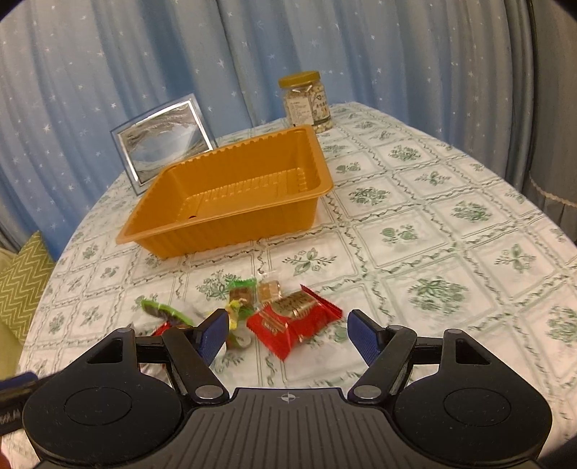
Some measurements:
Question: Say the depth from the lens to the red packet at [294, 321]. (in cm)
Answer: 19.2 centimeters.

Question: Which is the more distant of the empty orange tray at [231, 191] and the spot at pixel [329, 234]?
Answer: The empty orange tray at [231, 191].

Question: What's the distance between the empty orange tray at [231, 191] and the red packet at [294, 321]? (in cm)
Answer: 29.7 centimeters.

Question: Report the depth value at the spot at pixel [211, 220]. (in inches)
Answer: 11.1 inches.

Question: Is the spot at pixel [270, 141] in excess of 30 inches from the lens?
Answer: No.

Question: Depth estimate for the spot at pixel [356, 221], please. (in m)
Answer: 0.306 meters.

